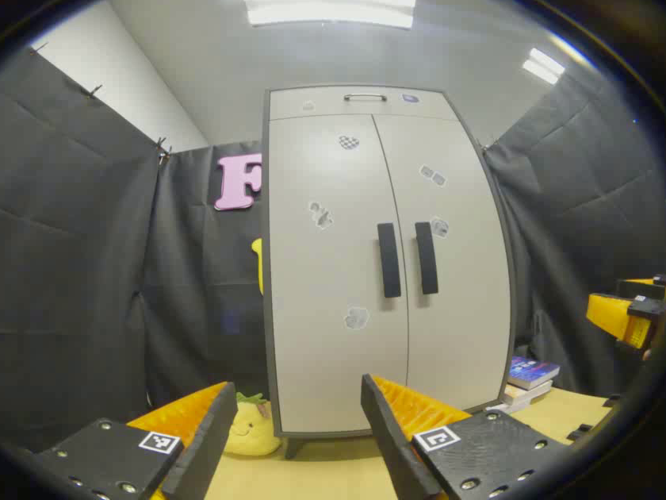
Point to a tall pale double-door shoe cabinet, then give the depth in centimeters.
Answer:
(384, 268), 44.3 centimeters

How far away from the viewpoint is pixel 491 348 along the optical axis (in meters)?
0.444

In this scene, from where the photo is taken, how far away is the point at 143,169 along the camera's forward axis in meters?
0.940

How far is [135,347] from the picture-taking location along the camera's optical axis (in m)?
0.723

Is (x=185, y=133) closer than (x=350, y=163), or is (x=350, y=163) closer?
(x=350, y=163)

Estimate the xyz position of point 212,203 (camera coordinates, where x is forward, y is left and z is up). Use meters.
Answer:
(1.067, 0.556, 0.252)

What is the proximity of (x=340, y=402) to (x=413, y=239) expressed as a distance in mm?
399

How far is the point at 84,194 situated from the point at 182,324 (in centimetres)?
73.9

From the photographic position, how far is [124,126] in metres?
0.756

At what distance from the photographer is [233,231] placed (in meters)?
1.038

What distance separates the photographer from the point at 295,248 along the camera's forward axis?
19.29 inches

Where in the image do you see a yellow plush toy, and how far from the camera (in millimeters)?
(250, 431), 472 millimeters

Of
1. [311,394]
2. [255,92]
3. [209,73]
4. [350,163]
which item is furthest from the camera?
[255,92]

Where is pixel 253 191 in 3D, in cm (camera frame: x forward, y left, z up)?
(110.9, 36.3, 31.2)

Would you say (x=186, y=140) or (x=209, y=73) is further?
(x=186, y=140)

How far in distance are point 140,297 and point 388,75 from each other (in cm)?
274.2

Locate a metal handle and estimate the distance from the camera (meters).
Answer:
(365,97), 0.594 meters

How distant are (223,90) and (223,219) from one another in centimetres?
190.1

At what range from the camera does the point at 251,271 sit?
39.25 inches

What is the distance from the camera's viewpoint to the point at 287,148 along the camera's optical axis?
0.543 meters
